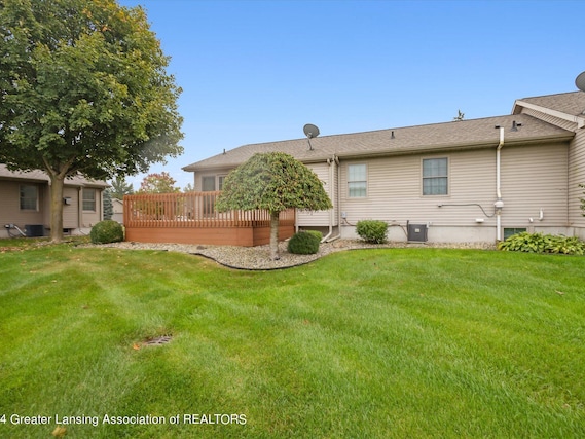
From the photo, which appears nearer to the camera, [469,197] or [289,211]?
[469,197]

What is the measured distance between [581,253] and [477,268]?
3.47 meters

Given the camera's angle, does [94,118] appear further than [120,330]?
Yes

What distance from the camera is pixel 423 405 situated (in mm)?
1809

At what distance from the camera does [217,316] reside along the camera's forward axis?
11.5 ft

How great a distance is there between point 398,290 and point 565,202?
7776mm

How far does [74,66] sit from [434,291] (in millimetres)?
10860

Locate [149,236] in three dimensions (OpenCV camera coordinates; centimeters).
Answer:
(-488, 60, 997)

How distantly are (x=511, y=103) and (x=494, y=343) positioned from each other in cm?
1301

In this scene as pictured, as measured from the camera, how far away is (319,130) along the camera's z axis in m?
13.3

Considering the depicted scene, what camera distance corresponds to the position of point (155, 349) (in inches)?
107

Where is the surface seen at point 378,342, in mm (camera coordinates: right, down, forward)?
(842, 1195, 2692)

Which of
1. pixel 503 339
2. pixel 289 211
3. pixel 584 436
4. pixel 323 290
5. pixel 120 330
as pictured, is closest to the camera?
pixel 584 436

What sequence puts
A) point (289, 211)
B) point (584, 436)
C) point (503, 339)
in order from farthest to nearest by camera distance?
point (289, 211), point (503, 339), point (584, 436)

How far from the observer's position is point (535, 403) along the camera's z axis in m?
1.79

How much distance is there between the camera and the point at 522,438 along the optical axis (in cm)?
154

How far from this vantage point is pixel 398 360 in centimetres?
237

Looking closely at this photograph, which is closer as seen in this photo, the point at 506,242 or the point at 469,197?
the point at 506,242

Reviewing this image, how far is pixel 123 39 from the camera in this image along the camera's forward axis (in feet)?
34.3

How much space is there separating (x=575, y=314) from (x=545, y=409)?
7.08 ft

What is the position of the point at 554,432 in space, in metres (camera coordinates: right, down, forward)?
(1.53, 1.24, 1.57)

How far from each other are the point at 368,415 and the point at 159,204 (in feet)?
31.6

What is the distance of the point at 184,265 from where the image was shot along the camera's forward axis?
653 centimetres
